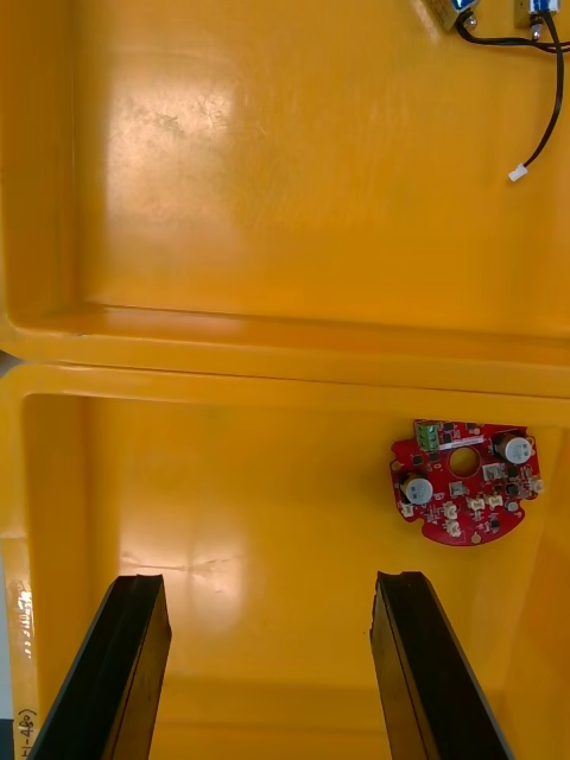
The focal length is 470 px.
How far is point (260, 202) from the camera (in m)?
0.26
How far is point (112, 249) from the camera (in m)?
0.27
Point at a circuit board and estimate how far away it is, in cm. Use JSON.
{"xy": [489, 492], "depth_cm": 28.9}
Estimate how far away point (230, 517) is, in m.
0.30
